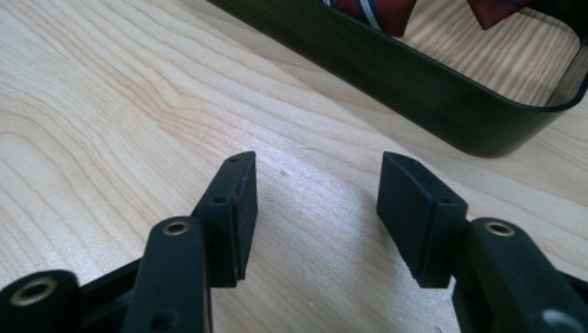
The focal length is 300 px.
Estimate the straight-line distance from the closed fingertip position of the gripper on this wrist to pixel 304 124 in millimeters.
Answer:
30

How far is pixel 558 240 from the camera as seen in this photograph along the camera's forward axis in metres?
0.104

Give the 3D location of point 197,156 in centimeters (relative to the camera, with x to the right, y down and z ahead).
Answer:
(-3.8, -0.4, 12.1)

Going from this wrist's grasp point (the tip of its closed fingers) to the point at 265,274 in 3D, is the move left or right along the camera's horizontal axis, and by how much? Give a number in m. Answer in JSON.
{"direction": "left", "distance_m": 0.018}

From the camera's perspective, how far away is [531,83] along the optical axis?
12.7 centimetres

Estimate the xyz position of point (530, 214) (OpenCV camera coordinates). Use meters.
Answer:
(0.086, 0.017, 0.109)

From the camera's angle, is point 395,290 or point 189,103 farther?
point 189,103

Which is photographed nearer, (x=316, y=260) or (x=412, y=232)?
(x=412, y=232)

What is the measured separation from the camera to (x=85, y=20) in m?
0.165

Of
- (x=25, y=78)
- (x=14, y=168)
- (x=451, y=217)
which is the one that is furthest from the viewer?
(x=25, y=78)

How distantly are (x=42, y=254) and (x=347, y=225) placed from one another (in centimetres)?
10.5

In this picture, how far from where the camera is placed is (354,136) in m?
0.125

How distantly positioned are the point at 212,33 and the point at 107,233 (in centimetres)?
11.0

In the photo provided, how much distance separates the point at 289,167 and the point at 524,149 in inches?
3.81

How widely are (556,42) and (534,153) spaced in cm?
6.2

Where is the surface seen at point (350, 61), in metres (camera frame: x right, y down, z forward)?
(0.024, -0.045, 0.129)

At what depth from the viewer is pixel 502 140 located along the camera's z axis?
108mm

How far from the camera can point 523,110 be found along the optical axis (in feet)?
0.307

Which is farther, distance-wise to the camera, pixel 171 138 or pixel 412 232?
pixel 171 138

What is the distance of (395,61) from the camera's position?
4.45 inches

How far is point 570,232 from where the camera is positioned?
0.105m

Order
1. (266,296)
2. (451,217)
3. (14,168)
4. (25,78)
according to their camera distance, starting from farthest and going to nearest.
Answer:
1. (25,78)
2. (14,168)
3. (266,296)
4. (451,217)

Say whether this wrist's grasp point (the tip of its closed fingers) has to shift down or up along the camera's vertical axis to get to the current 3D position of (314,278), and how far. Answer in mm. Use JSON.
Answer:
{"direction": "down", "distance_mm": 30}

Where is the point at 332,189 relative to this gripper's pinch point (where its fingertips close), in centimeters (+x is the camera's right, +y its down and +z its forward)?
(0.6, 0.2, 0.1)

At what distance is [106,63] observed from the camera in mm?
148

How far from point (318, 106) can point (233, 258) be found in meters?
0.084

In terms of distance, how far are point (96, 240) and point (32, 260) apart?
0.067ft
